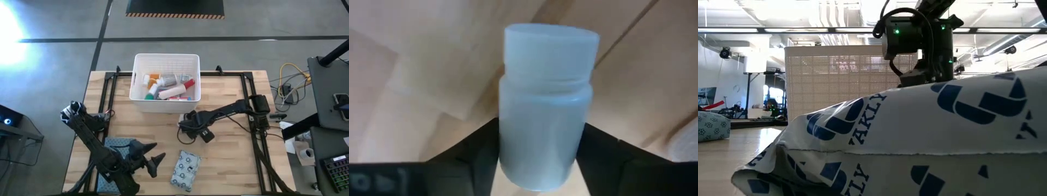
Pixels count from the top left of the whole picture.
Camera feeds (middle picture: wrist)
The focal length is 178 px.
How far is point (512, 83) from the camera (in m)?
0.072
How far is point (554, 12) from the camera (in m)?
0.079
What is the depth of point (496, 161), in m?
0.092
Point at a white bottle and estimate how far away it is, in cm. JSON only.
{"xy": [546, 103], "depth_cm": 6.9}
